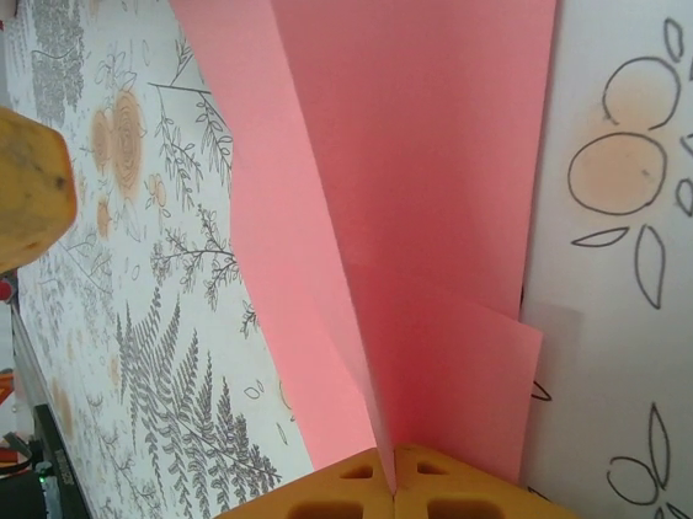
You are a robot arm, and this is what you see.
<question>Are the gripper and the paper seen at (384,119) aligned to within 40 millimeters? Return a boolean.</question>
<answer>False</answer>
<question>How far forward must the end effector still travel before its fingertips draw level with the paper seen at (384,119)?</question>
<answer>Around 21 millimeters.</answer>
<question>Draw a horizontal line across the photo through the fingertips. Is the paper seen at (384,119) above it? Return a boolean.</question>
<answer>True.</answer>
